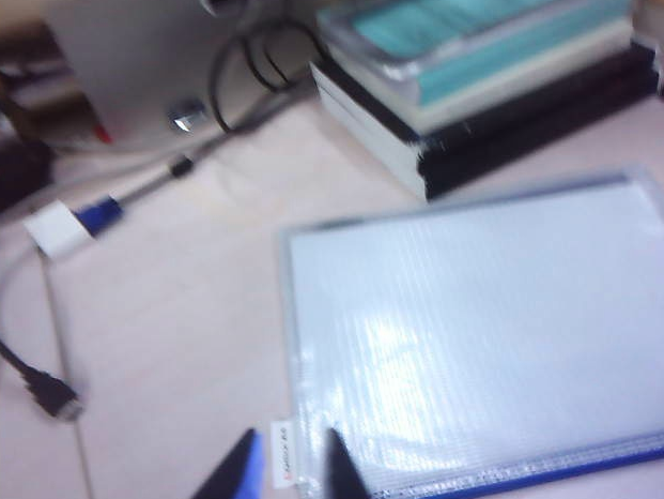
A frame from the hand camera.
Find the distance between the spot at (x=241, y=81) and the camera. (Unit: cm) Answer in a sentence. Seen from the camera, the spot at (x=241, y=81) lies at a depth of 55.8 cm.
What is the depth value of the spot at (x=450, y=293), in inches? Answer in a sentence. In camera coordinates, the spot at (x=450, y=293) has a depth of 14.6 in.
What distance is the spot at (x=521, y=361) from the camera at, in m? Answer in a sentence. Relative to the camera, the spot at (x=521, y=361) sits at a depth of 0.326 m.
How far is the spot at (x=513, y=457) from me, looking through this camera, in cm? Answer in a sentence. In this image, the depth of the spot at (x=513, y=457) is roughly 28.6 cm.
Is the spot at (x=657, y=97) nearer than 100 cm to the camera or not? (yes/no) Yes.
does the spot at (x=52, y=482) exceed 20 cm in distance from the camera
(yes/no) Yes.
